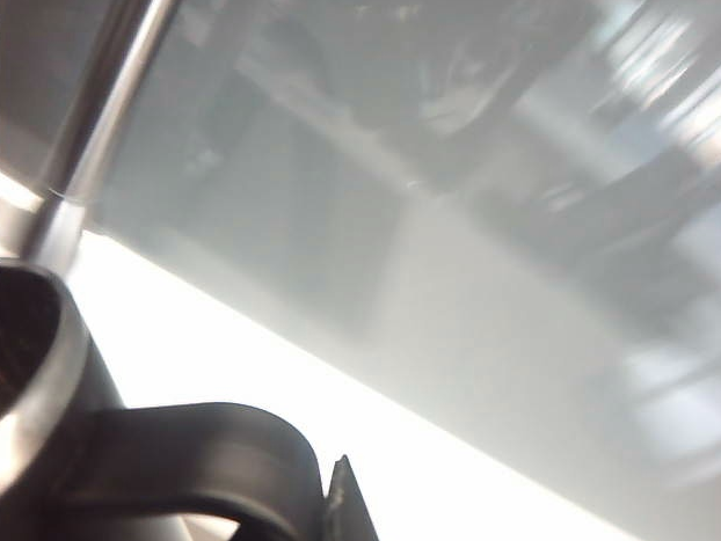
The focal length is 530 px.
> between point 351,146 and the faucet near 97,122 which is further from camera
point 351,146
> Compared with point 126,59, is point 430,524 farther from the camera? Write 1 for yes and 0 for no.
1
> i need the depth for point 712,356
35.4cm
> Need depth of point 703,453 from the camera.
40.2cm
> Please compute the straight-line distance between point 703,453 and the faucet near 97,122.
46.9cm
